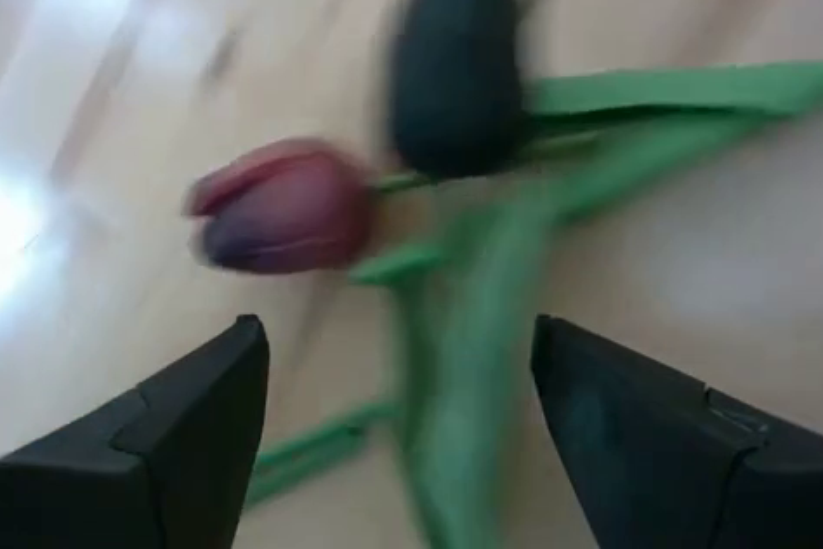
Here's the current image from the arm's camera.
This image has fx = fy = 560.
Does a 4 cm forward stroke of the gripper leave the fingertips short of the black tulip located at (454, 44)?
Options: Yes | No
No

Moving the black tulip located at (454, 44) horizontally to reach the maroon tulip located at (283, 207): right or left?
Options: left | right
left

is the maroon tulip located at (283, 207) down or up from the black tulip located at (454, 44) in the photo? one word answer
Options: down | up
down

